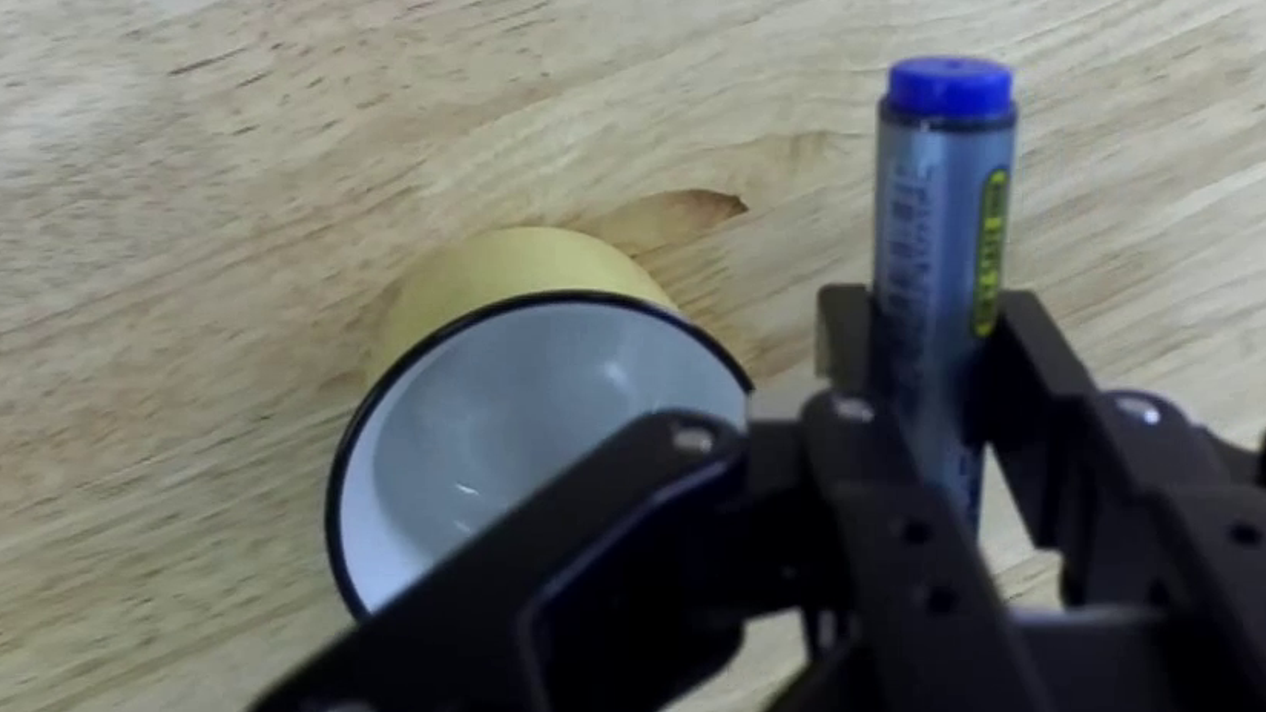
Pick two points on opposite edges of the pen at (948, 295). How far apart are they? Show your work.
True span ≈ 1.7 cm
Endpoints: (872, 289), (996, 300)
Apparent span = √((996 - 872)² + (300 - 289)²) = 124 px
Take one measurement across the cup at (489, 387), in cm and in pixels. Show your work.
True span ≈ 7.5 cm
Endpoints: (332, 468), (667, 297)
Apparent span = √((667 - 332)² + (468 - 297)²) = 376 px
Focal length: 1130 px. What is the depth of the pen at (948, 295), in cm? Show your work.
Depth = focal length × true span / apparent span = 1130 × 1.7 / 124 = 15.5 cm
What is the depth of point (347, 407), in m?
0.31
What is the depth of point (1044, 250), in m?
0.36
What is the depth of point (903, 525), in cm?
9.9
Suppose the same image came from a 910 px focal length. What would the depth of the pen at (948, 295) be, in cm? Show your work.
Depth = focal length × true span / apparent span = 910 × 1.7 / 124 = 12.5 cm
